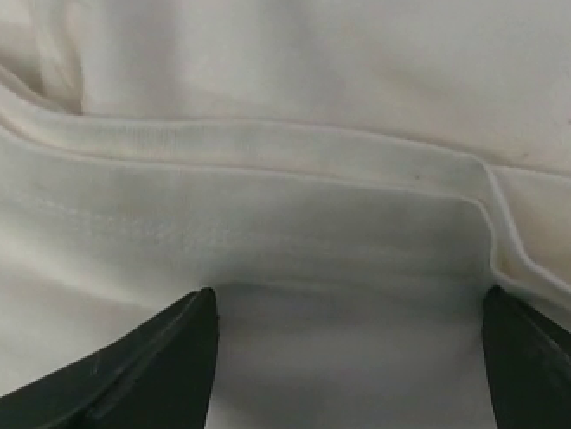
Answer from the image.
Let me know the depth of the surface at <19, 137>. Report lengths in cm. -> 15.0 cm, roughly.
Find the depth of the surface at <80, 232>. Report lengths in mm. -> Roughly 155 mm from the viewpoint.
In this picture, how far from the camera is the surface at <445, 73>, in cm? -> It's roughly 13.7 cm from the lens.
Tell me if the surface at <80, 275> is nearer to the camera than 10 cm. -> No
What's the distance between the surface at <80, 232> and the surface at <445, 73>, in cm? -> Straight line: 8.6 cm.
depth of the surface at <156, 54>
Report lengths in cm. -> 14.5 cm from the camera.
